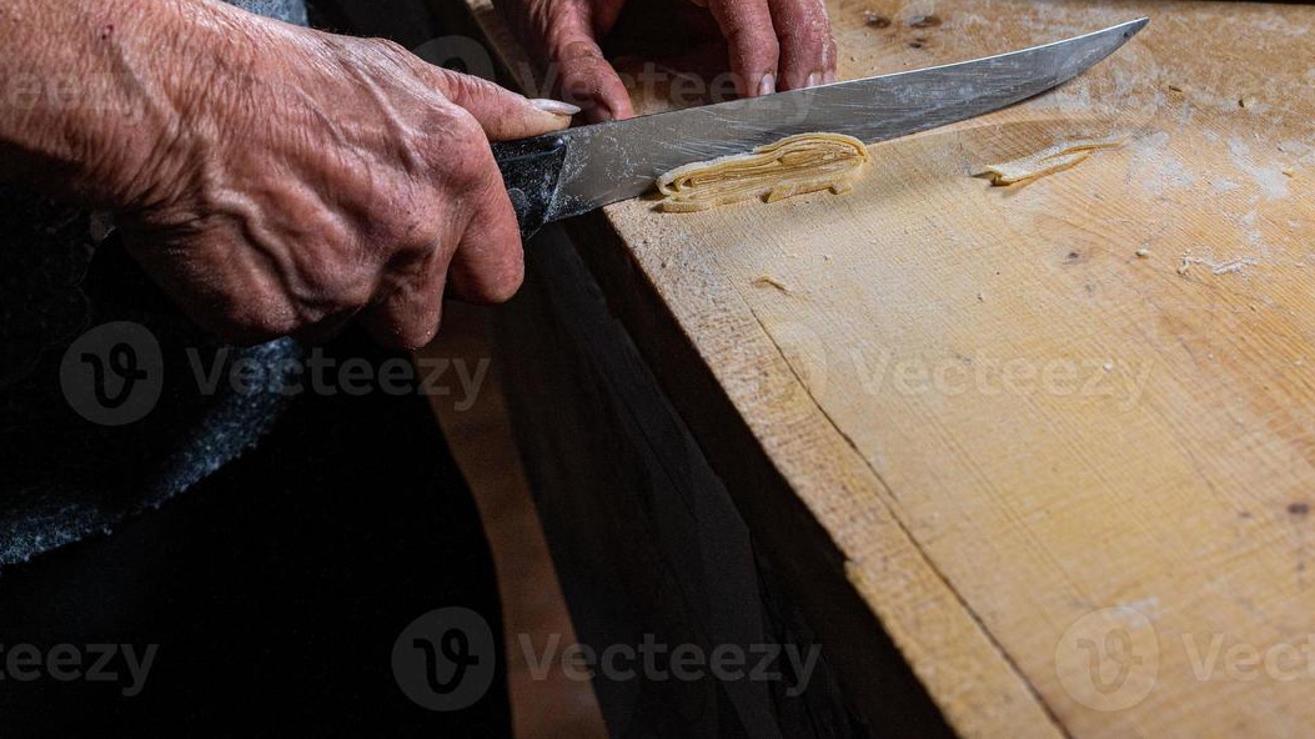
By my estimate, the surface at (1174,252) is 22.0 inches from the camera.
The actual distance between the surface at (1235,534) and the chef's knife located at (771,117) is close to 7.9 inches.
Between the chef's knife and the surface at (1201,5), the nearer to the camera turns out to be the chef's knife.
The Euclidean distance from the surface at (1174,252) to the surface at (1201,5) measures 5.9 inches.
By my estimate, the surface at (1050,131) is 24.1 inches from the camera.
The range from the camera to the surface at (1235,534) is 18.7 inches.
